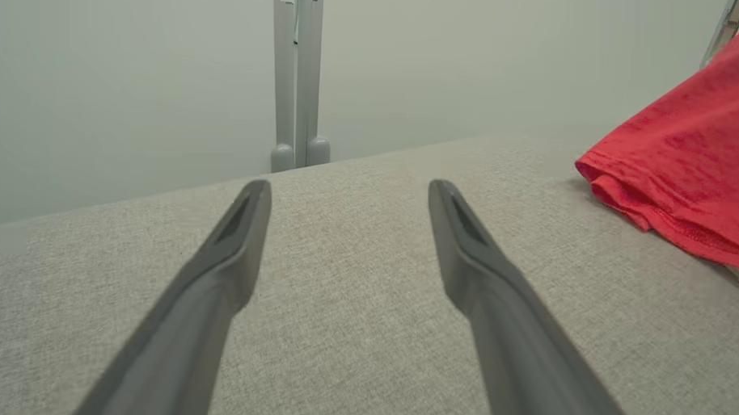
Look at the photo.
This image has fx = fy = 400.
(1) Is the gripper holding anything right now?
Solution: No, there is nothing between the gripper's fingers.
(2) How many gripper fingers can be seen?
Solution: Two fingers
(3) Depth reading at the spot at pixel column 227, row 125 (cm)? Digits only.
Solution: 59.5
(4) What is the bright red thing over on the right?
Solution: Red fabric, like a shirt sleeve
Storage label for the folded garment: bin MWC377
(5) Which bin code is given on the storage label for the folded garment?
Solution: The label gives the bin code MWC377.
